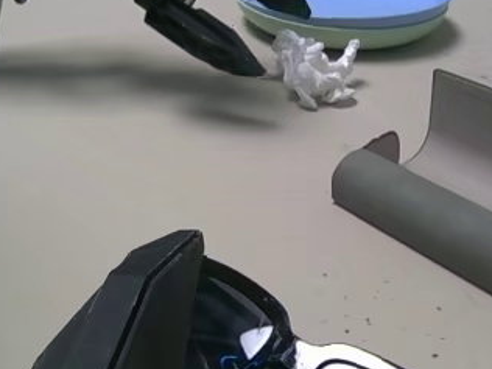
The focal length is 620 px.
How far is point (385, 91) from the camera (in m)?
0.434
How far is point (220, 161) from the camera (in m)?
0.339
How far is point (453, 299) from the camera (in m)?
0.260
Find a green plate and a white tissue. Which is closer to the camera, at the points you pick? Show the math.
Green plate: at (422, 28), depth ≈ 48.5 cm
White tissue: at (318, 80), depth ≈ 41.2 cm
Depths: 41.2 < 48.5
Closer to the camera: white tissue
